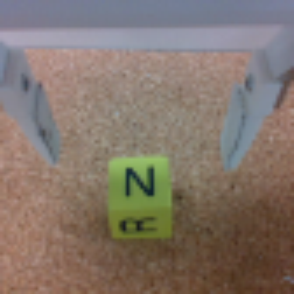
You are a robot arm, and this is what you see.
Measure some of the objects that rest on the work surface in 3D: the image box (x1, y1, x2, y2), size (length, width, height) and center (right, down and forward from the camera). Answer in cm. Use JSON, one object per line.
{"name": "yellow-green letter cube", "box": [108, 158, 172, 238], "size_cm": [3.5, 3.4, 3.5], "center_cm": [-0.4, 3.1, 21.2]}

